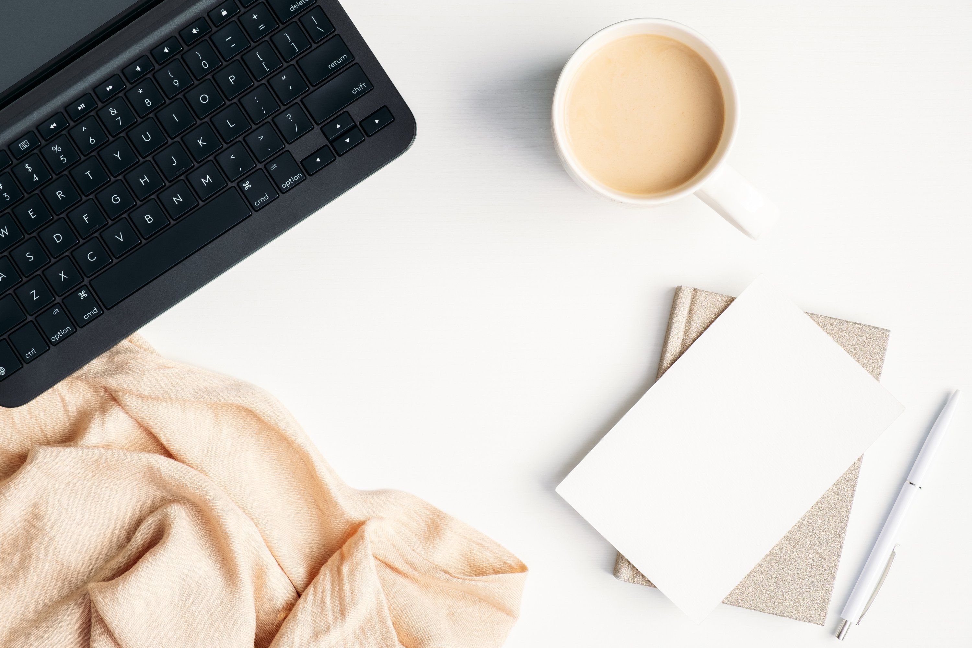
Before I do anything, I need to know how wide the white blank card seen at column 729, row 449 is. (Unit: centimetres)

10.1 cm

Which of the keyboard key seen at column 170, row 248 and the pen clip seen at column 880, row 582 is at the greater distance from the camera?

The pen clip

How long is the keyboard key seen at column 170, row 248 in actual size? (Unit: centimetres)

9.2 cm

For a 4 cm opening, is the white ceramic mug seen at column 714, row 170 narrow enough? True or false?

False

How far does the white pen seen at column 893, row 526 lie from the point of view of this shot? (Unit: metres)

0.419 m

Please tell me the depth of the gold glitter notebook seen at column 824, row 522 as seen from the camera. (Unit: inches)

16.3 in

